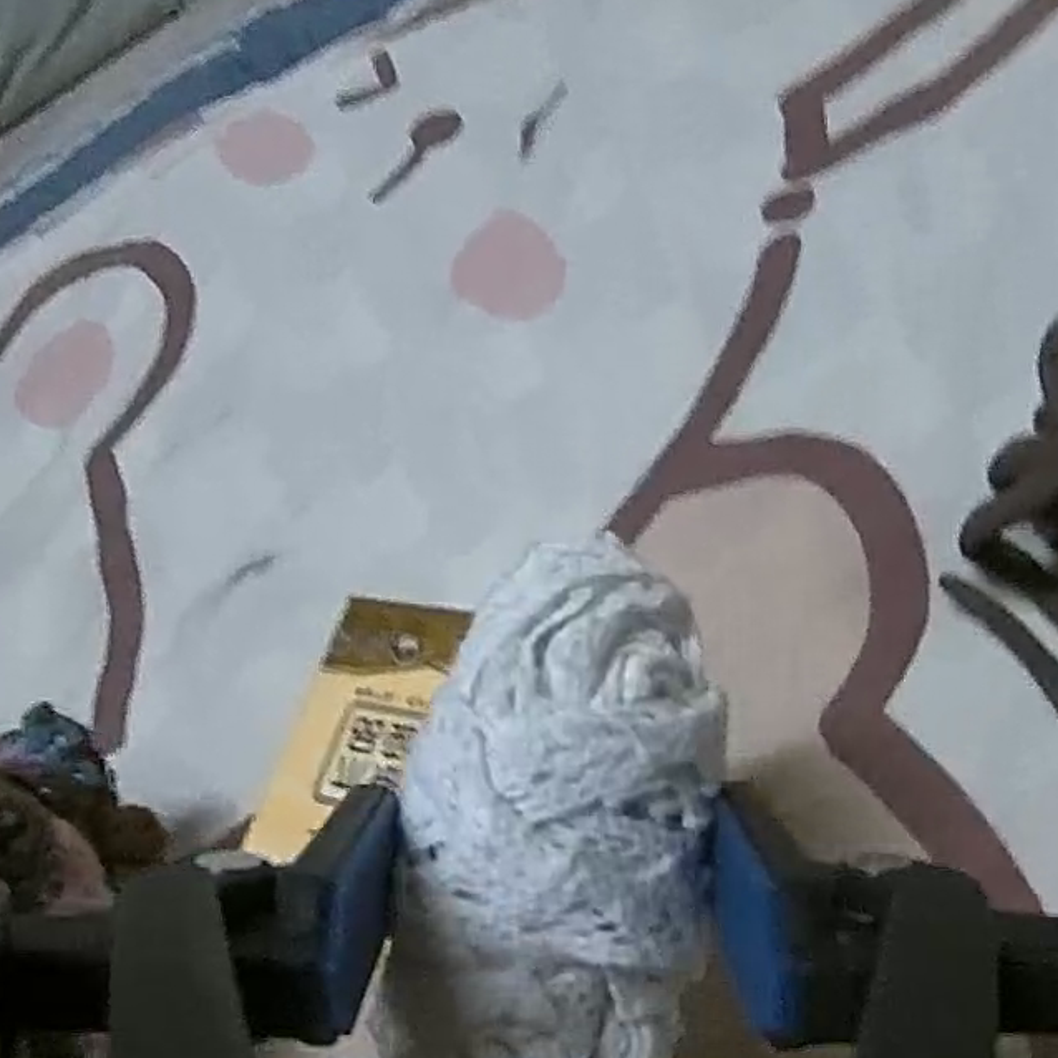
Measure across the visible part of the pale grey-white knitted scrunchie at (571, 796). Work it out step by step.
Physical size ≈ 3.2 cm
Edge pixels: (402, 825), (701, 863)
Size in pixels = sqrt((701 - 402)^2 + (863 - 825)^2) = 301 px
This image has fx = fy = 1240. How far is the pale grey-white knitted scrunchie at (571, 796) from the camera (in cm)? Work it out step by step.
Depth = focal length * physical size / size in pixels = 1240 * 3.2 / 301 = 13.2 cm
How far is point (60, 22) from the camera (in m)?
0.558
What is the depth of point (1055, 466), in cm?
19.3
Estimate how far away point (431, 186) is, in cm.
36.1
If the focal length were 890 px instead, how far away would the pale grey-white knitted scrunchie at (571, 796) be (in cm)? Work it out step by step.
Depth = focal length * physical size / size in pixels = 890 * 3.2 / 301 = 9.5 cm
